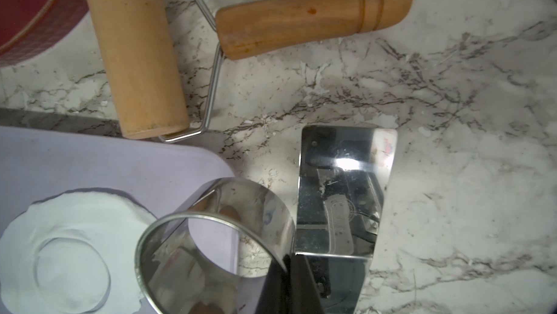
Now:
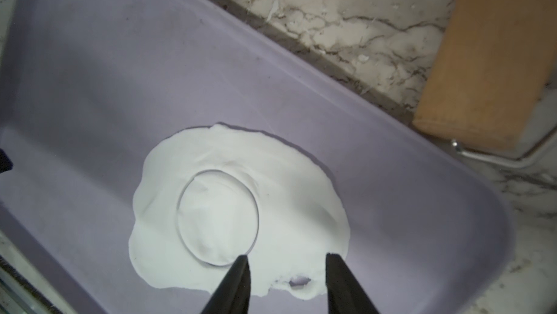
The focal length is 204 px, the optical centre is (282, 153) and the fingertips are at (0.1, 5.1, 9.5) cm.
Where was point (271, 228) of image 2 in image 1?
[113, 257]
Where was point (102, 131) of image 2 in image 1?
out of view
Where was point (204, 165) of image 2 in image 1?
[36, 241]
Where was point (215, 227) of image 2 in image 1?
[74, 281]
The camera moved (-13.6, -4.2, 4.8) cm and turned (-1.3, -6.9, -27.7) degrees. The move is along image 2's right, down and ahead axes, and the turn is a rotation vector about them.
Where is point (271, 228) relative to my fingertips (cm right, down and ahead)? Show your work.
Match in image 1: (113, 257)
Lens distortion: small
Corrected for the turn = (113, 257) rotated by (1.3, 6.9, 27.7) degrees = (127, 166)
Parallax in x = 127 - 271 = -144 px
Pixels from centre = 127 - 282 = -155 px
Depth = (focal length * move right - pixels from centre * move ahead) / parallax = (204 * (-13.6) - (-155) * 4.8) / (-144) = (-2774.4 - (-744)) / (-144) = -2030.4 / (-144) = 14.1 cm
Right of the camera ≈ -0.8 cm
Down from the camera ≈ 4.9 cm
Offset = (right, down, depth) - fingertips = (-0.8, 4.9, 14.1) - (0.1, 5.1, 9.5) = (-0.9, -0.2, 4.6) cm
If I closed now, would that point be between the fingertips? no
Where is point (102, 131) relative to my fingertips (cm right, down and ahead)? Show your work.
Match in image 1: out of view, so can't triangulate
Depth by eye ≈ 17.2 cm
Right of the camera ≈ -15.3 cm
Down from the camera ≈ -1.7 cm
Offset = (right, down, depth) - fingertips = (-15.3, -1.7, 17.2) - (0.1, 5.1, 9.5) = (-15.4, -6.8, 7.7) cm
If I closed now, would that point be between the fingertips? no
